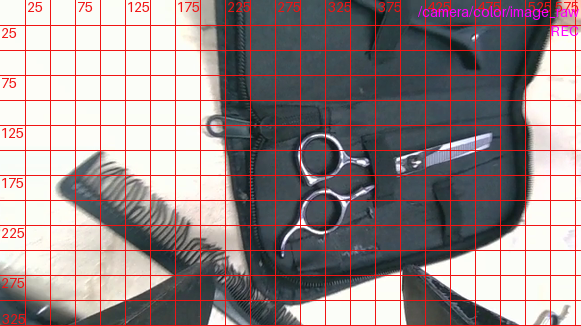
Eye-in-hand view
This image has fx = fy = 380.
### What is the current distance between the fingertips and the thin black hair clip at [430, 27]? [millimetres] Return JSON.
{"answer_mm": 144}

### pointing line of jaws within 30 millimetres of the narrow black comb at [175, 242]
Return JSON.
{"answer": false}

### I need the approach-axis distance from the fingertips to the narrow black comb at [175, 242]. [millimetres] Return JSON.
{"answer_mm": 30}

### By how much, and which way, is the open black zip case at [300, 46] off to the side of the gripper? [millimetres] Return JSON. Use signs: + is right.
{"right_mm": -4}

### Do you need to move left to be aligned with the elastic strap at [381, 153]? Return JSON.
{"answer": false}

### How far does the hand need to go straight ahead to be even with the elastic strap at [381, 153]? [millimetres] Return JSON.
{"answer_mm": 91}

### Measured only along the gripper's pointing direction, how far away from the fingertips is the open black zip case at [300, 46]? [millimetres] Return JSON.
{"answer_mm": 95}

